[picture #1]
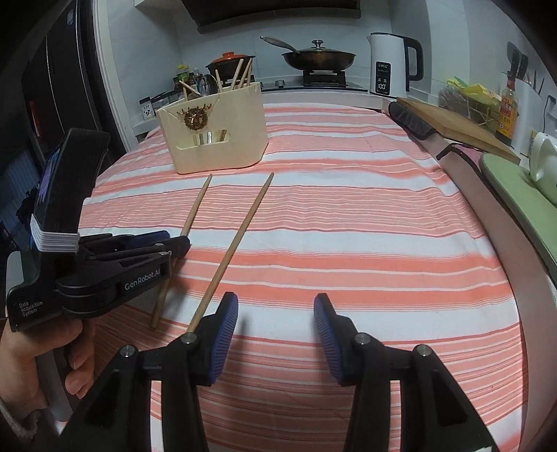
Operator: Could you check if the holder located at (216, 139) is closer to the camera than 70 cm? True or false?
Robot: true
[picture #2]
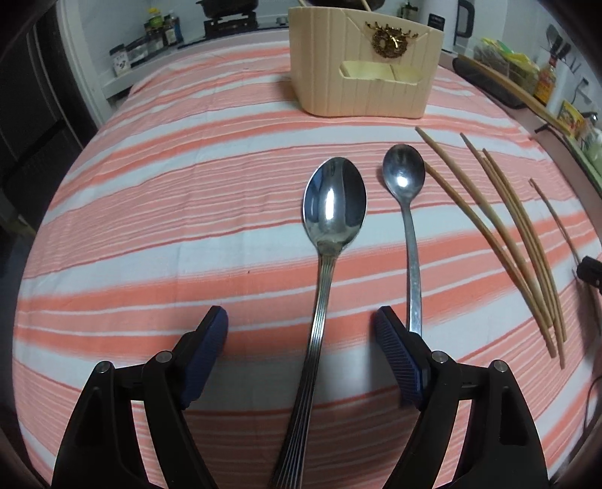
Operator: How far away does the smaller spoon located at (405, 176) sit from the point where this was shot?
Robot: 15.0 cm
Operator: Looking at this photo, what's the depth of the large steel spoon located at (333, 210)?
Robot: 13.4 cm
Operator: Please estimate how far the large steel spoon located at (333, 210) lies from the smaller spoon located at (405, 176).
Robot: 6.6 cm
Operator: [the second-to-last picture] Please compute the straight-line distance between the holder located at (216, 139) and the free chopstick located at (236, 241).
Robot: 17.9 cm
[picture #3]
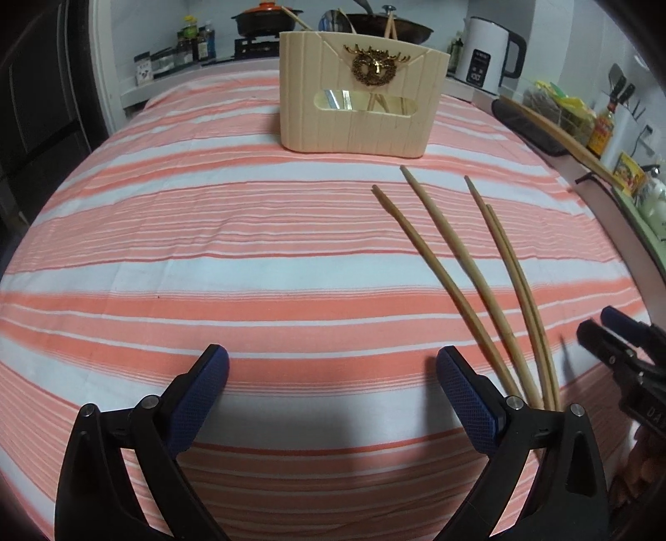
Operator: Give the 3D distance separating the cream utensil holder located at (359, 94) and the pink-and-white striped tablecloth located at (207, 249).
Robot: 18.1 cm
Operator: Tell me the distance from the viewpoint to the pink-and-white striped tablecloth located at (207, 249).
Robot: 15.1 cm
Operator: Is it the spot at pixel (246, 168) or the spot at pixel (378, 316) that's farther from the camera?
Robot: the spot at pixel (246, 168)
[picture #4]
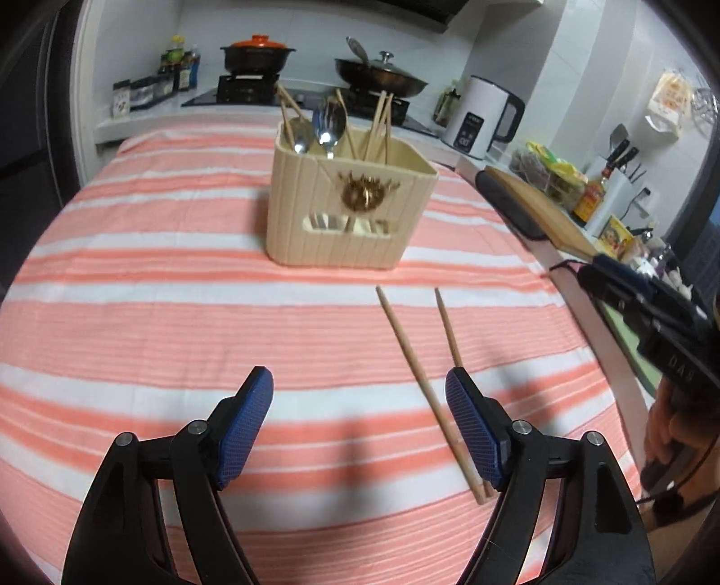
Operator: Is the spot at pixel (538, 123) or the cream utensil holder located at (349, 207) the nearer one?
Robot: the cream utensil holder located at (349, 207)
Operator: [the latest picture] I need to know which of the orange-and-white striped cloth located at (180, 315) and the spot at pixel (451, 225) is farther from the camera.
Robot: the spot at pixel (451, 225)
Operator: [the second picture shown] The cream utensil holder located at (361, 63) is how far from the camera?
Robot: 16.4 cm
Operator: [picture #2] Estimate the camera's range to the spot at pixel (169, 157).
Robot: 19.4 cm
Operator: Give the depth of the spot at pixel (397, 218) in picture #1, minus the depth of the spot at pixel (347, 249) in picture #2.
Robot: 6.2 cm
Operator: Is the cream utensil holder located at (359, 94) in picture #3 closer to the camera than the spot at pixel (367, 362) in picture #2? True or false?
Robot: false
